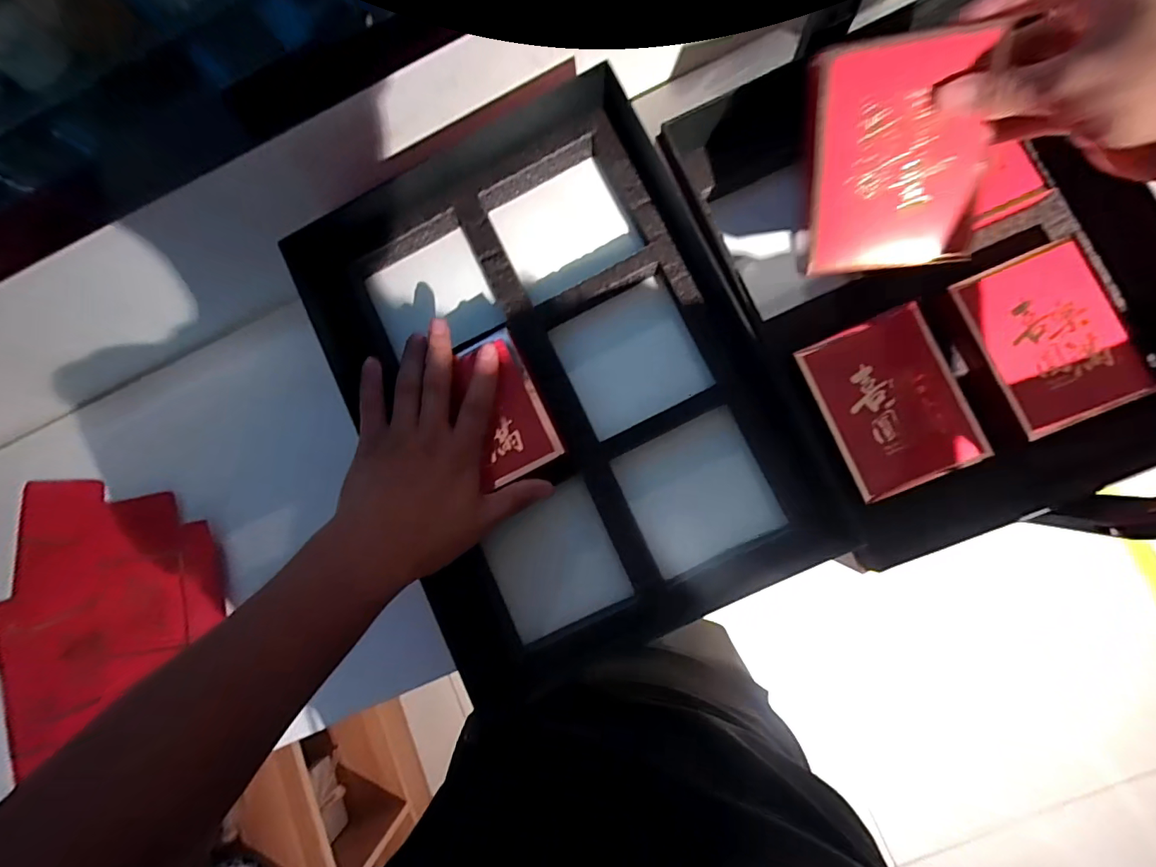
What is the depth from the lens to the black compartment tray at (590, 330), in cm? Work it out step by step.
Opposite edges: (435, 154), (668, 632)
True span across the view ≈ 37.7 cm
Span in pixels = sqrt((668 - 435)^2 + (632 - 154)^2) = 532 px
Focal length ≈ 500 px
Depth = focal length * true span / span in pixels = 500 * 37.7 / 532 = 35.4 cm
